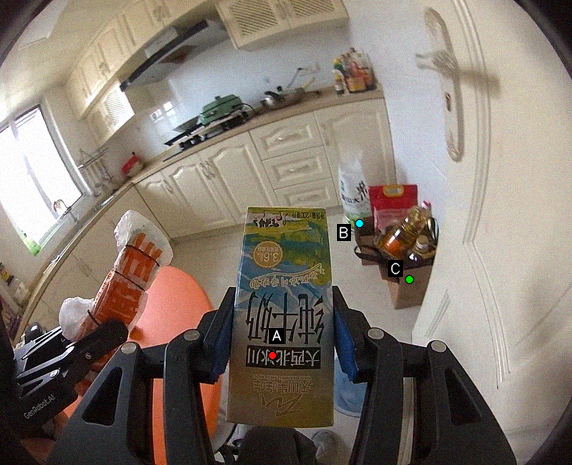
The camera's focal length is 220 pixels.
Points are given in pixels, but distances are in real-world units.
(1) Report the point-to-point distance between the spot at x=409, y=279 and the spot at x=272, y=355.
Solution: 83.9 cm
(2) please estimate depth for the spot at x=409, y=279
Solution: 74.5 cm
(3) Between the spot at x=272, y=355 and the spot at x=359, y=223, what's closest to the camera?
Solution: the spot at x=272, y=355
